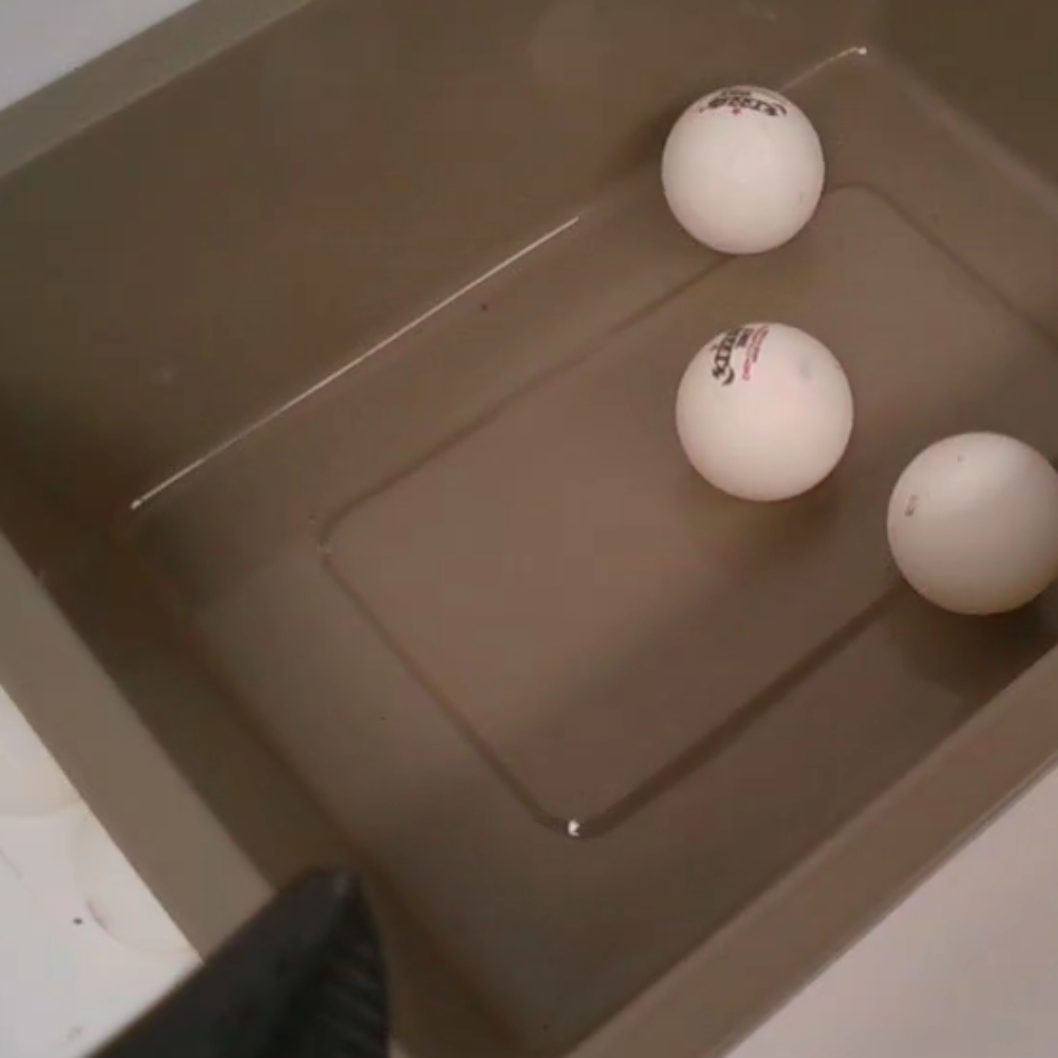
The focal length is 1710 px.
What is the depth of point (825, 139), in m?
0.451
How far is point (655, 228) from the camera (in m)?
0.435
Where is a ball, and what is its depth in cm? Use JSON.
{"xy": [744, 154], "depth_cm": 39.8}
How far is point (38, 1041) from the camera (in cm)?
34.1
